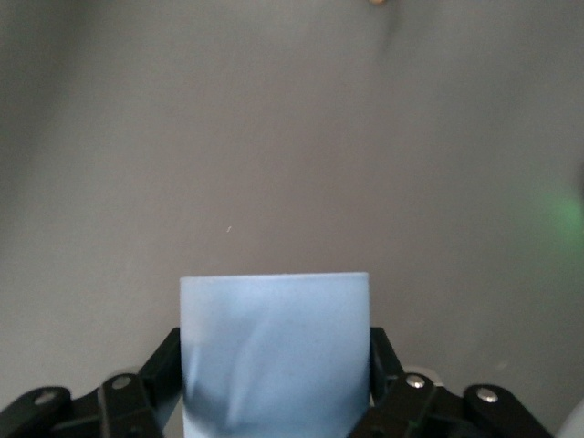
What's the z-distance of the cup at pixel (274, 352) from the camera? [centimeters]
11.4
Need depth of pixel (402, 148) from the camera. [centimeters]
52.5
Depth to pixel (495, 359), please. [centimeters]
60.7
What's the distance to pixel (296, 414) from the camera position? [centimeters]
11.4
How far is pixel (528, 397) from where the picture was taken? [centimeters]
62.5
